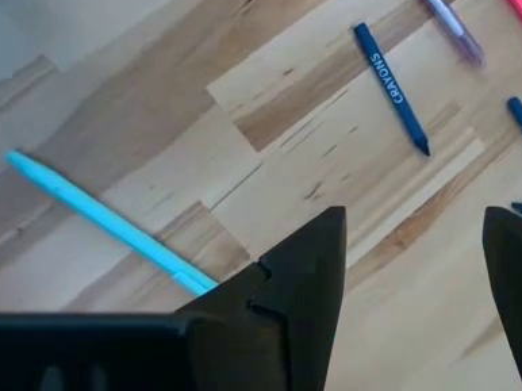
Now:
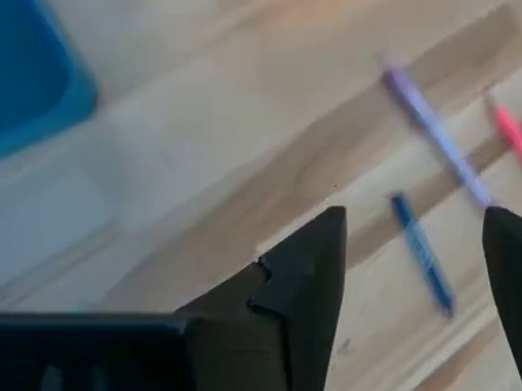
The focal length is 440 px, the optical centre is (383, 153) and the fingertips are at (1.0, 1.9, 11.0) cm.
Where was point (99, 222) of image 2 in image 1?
[24, 60]
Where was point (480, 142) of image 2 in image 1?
out of view
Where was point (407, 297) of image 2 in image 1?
[378, 136]
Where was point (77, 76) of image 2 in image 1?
out of view
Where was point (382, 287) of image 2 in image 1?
[349, 128]
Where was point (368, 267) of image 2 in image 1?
[332, 105]
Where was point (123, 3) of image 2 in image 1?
out of view
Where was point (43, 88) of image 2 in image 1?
out of view
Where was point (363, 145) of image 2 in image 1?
out of view
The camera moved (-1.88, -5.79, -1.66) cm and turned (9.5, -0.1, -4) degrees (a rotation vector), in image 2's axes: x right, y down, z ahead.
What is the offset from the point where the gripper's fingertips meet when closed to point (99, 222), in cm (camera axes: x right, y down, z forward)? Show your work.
In image 1: (24, 60)
Lens distortion: small
Without the rotation = (24, 60) rotated by (-9.5, 0.1, 4) degrees = (39, 110)
Shift in y = 110 - 222 = -112 px
Pixels from centre = 110 - 153 = -43 px
Depth = (focal length * move down - pixels from centre * move ahead) / shift = (440 * (-5.79) - (-43) * (-1.66)) / (-112) = (-2547.6 - 71.38) / (-112) = -2618.98 / (-112) = 23.4 cm
Right of the camera ≈ -15.3 cm
Down from the camera ≈ 3.7 cm
From the fingertips = (right, down, depth) - fingertips = (-15.3, 3.7, 23.4) - (1.0, 1.9, 11.0) = (-16.3, 1.8, 12.4) cm
Is that point where the fingertips would close? no
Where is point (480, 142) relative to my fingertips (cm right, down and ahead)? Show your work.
In image 1: out of view, so can't triangulate
Estimated depth ≈ 30.0 cm
Right of the camera = (x - centre x) * depth / focal length = (480 - 383) * 30.0 / 440 = 6.6 cm
Down from the camera = (y - centre y) * depth / focal length = (142 - 153) * 30.0 / 440 = -0.8 cm
From the fingertips = (right, down, depth) - fingertips = (6.6, -0.8, 30.0) - (1.0, 1.9, 11.0) = (5.6, -2.7, 19.0) cm
Is that point where the fingertips would close? no
